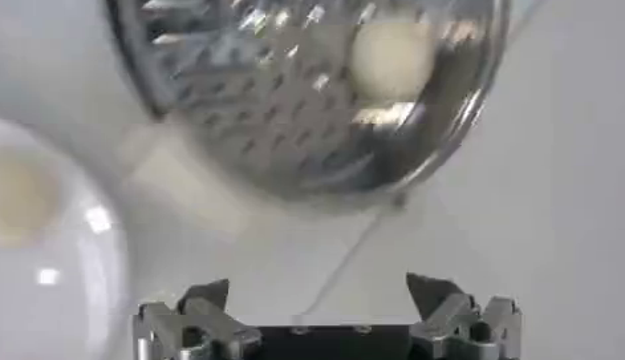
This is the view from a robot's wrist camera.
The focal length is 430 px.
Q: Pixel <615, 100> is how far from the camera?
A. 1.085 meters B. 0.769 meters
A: B.
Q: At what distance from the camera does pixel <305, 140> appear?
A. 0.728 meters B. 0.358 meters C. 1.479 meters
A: B.
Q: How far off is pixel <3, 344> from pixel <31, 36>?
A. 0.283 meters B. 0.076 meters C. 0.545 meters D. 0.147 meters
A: A.
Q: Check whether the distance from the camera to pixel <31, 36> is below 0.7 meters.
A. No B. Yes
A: B.
